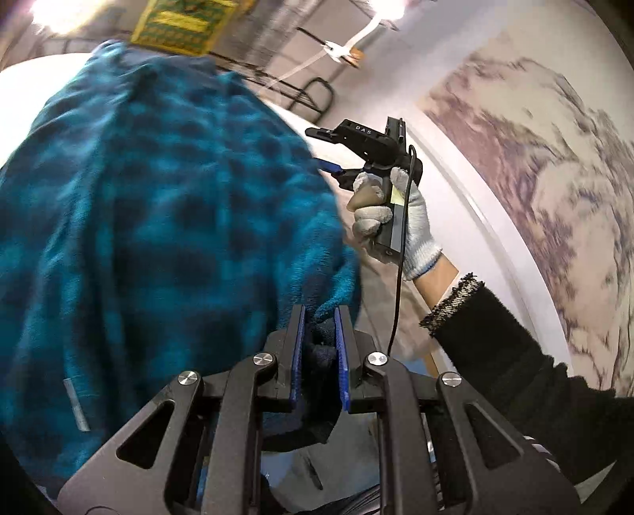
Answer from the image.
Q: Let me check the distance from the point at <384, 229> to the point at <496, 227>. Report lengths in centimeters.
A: 80.4 centimeters
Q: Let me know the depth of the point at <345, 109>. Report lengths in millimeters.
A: 1508 millimeters
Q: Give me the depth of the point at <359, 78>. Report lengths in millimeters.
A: 1437 millimeters
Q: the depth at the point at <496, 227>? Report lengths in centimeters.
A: 81.5 centimeters
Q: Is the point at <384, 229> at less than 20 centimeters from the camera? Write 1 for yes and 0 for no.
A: 0
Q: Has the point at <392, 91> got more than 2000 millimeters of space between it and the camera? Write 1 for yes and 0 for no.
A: 0
